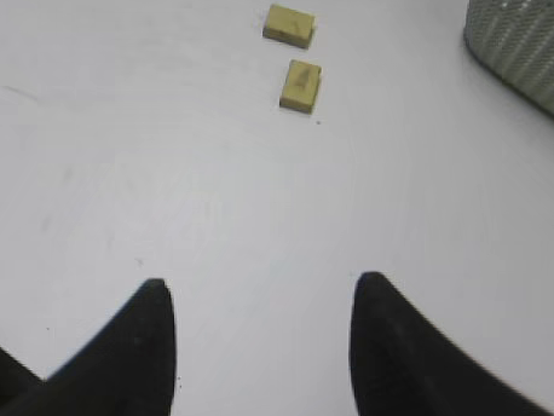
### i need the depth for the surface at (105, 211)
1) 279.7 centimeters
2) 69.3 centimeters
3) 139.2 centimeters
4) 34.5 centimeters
4)

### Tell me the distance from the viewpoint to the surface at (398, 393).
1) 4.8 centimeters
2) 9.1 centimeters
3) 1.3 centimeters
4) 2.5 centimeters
2)

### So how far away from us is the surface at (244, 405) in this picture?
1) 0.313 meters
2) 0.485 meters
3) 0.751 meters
1)

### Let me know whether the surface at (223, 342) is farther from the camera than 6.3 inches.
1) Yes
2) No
1)

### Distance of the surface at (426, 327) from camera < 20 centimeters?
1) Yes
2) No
1)

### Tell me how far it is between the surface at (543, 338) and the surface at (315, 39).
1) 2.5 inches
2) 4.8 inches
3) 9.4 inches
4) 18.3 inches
3)

